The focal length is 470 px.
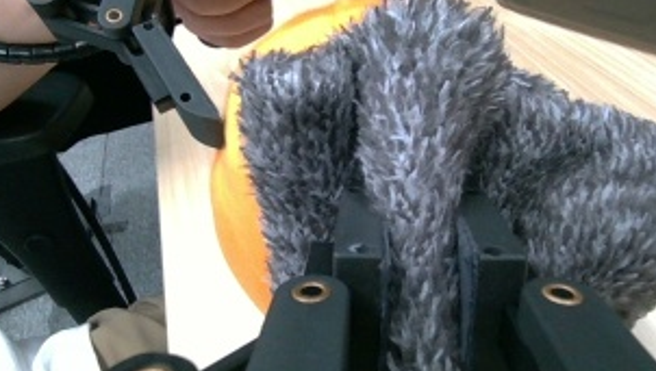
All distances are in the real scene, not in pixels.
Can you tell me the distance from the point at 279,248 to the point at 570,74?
26.8 cm

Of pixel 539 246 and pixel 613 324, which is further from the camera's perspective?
pixel 539 246

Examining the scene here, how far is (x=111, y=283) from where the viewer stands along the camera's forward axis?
0.542 meters

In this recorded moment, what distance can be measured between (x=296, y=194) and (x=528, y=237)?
0.150 ft

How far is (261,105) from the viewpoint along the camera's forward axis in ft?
0.283

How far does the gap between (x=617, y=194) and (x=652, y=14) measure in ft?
0.834

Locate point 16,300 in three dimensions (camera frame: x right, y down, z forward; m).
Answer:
(-0.815, 0.302, 1.295)

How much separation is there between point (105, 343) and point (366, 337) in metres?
0.335

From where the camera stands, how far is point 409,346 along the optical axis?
7.6 cm

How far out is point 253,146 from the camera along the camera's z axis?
3.53 inches

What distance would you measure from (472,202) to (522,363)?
2.9cm

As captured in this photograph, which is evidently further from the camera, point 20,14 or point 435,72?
point 20,14

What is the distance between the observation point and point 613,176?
0.270 feet

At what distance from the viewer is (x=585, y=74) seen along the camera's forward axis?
0.286 m

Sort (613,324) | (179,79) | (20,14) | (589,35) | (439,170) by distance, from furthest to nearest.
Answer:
(589,35), (20,14), (179,79), (439,170), (613,324)

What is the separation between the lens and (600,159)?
0.085m

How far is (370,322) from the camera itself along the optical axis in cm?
7.3

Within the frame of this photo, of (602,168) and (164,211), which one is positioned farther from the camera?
(164,211)

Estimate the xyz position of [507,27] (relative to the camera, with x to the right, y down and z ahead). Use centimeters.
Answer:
(13.6, -12.0, 34.7)

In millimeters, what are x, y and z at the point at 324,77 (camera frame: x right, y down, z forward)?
(0, -19, 85)

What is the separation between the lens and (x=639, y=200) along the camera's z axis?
0.079 meters

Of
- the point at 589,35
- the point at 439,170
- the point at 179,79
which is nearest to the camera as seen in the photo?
the point at 439,170

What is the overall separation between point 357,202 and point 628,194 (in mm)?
49
